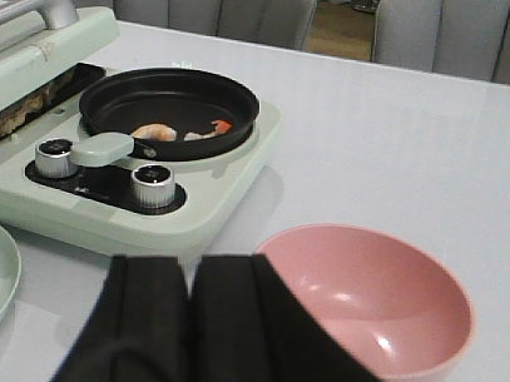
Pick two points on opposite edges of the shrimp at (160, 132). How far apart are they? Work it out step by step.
True span ≈ 3.8 cm
Endpoints: (135, 129), (176, 134)
Apparent span = sqrt((176 - 135)^2 + (134 - 129)^2) = 41 px
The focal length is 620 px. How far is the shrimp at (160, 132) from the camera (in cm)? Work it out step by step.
Depth = focal length * true span / apparent span = 620 * 3.8 / 41 = 57.5 cm
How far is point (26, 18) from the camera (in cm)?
65.7
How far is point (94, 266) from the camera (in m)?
0.474
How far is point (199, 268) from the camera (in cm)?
10.7
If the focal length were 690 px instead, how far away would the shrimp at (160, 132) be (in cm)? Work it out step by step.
Depth = focal length * true span / apparent span = 690 * 3.8 / 41 = 64.0 cm
